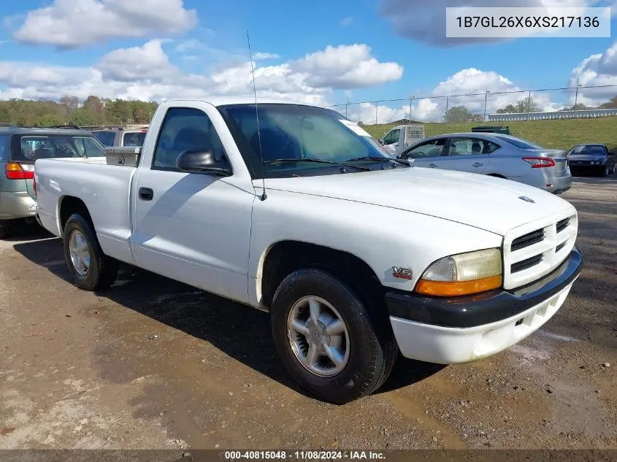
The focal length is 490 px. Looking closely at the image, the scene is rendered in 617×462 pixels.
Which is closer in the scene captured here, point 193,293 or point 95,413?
point 95,413

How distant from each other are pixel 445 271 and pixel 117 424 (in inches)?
79.2

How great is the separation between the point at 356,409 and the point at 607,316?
101 inches

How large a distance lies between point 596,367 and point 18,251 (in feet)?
23.5

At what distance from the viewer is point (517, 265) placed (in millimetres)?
2621

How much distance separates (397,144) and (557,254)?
53.0ft

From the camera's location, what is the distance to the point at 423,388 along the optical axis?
3.12m

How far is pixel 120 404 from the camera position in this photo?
9.82 feet

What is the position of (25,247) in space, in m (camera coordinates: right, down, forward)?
(-4.19, 0.25, 7.26)

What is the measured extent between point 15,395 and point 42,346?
768 mm

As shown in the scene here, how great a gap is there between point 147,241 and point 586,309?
3782mm

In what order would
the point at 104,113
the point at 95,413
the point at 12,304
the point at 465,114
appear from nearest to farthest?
the point at 95,413, the point at 12,304, the point at 465,114, the point at 104,113

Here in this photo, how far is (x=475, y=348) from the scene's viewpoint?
97.2 inches

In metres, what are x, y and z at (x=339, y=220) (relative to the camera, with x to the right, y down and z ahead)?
(0.17, -0.06, 2.67)

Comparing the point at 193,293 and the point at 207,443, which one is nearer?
the point at 207,443

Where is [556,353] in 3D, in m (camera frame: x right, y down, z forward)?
(1.78, 0.88, 3.53)

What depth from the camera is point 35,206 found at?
23.5 ft

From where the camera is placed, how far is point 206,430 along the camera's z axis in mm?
2725

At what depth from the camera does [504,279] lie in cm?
252

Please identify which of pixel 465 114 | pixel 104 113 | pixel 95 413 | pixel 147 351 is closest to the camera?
pixel 95 413

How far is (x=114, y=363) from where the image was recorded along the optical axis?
11.6 feet

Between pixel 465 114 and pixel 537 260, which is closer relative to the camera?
pixel 537 260

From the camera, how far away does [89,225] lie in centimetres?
489
